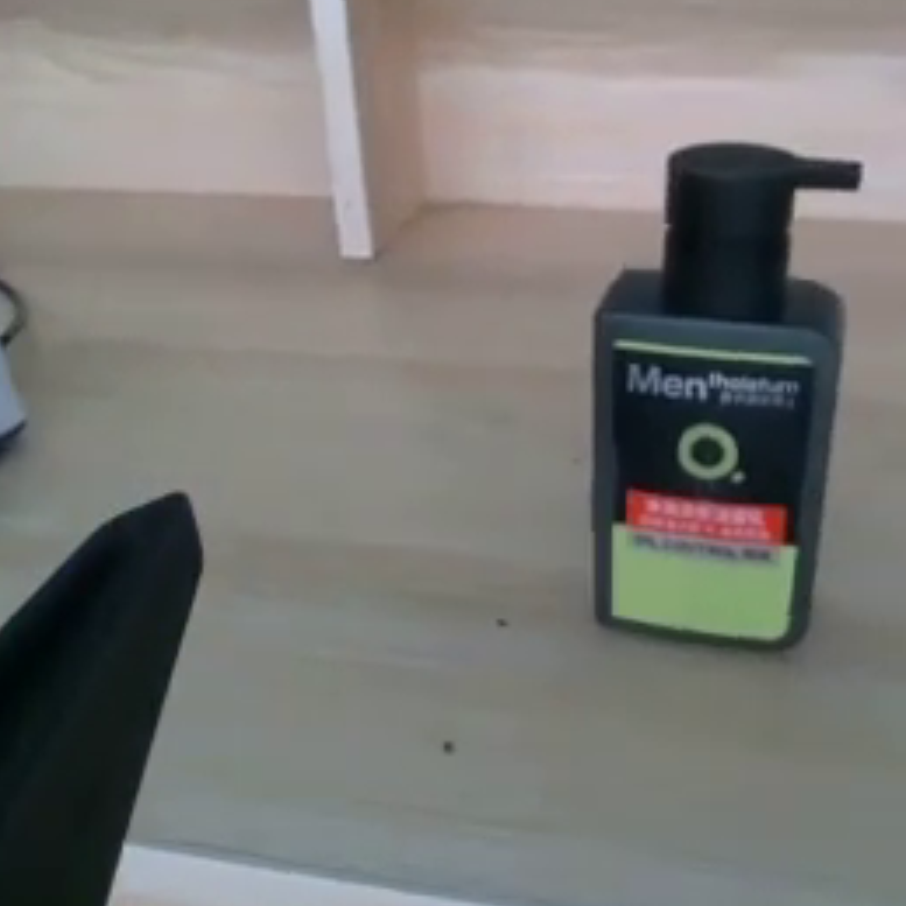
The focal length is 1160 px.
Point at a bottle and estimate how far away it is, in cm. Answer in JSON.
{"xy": [715, 330], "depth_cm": 28.0}
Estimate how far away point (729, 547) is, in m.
0.31
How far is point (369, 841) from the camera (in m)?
0.28
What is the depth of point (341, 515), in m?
0.40
